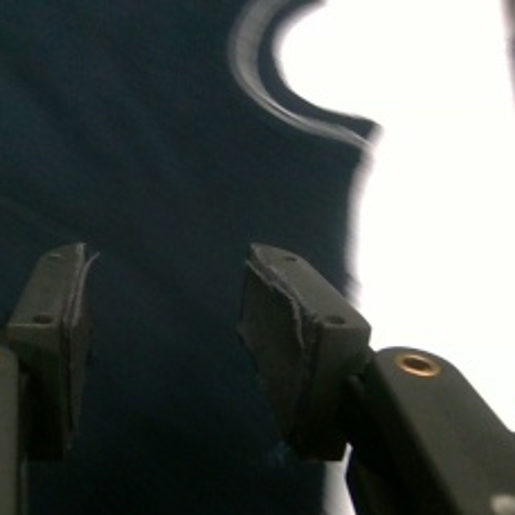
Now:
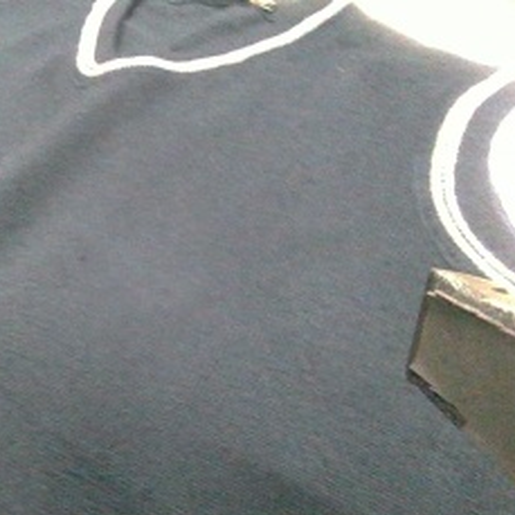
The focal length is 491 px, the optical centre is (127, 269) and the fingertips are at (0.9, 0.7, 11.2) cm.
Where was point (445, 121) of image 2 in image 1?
[246, 18]
